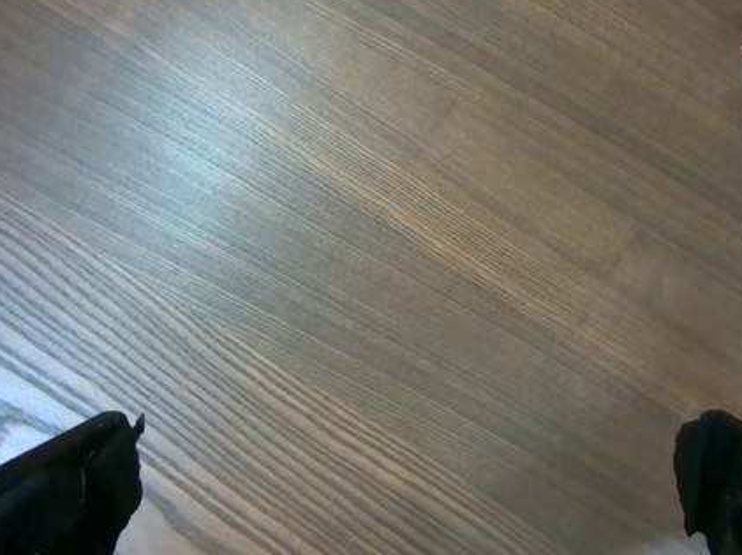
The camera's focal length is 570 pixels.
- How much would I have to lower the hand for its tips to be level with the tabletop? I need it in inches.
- 12 inches
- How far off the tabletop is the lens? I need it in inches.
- 16 inches
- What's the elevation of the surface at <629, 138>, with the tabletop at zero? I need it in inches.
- 0 inches
